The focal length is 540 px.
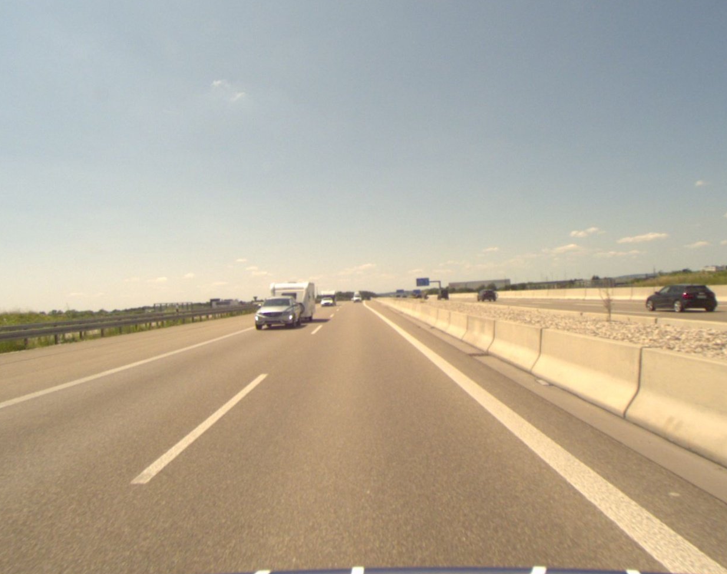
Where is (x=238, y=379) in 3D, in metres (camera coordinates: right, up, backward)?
(-2.59, -1.92, -11.01)

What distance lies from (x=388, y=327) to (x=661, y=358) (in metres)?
17.9

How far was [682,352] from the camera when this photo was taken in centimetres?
723

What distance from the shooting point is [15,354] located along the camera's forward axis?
18.6 metres

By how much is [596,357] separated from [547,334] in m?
3.40

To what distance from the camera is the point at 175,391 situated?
388 inches

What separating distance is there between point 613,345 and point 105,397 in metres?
8.57

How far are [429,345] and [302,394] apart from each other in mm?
7431

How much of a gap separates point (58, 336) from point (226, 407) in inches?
678

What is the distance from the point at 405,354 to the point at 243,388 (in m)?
5.55

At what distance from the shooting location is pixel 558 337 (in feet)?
32.8

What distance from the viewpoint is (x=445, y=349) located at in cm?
1483

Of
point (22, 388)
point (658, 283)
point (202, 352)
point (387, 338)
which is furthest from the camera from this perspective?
point (658, 283)

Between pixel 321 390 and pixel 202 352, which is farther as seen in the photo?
pixel 202 352

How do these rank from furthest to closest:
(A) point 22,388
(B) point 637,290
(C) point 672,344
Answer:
1. (B) point 637,290
2. (A) point 22,388
3. (C) point 672,344

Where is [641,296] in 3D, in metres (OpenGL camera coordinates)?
(23.85, -0.83, -46.39)

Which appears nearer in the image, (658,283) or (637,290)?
(637,290)

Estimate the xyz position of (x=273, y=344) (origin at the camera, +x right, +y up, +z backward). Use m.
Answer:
(-3.19, -2.04, -18.76)

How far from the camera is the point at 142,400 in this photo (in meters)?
8.94

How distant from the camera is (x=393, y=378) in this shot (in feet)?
34.2

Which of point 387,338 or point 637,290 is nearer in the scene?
point 387,338

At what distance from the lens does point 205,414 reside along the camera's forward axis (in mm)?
7743

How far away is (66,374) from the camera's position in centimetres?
1265
